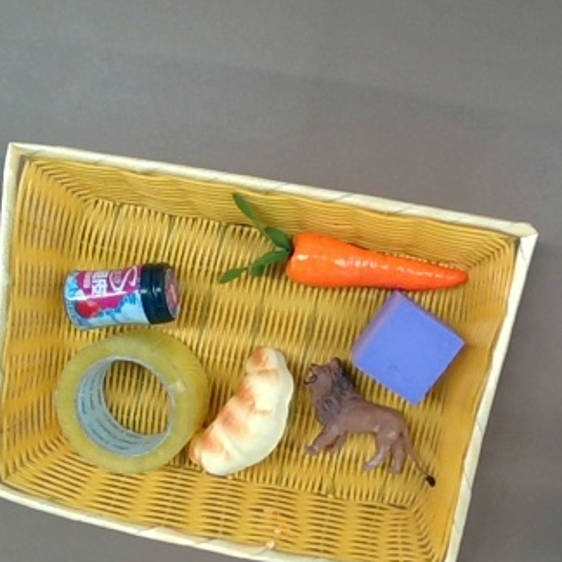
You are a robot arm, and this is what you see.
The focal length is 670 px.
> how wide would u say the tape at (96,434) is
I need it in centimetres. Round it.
12 cm
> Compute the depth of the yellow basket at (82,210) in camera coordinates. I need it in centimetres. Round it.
55 cm
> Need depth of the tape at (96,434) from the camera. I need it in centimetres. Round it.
55 cm
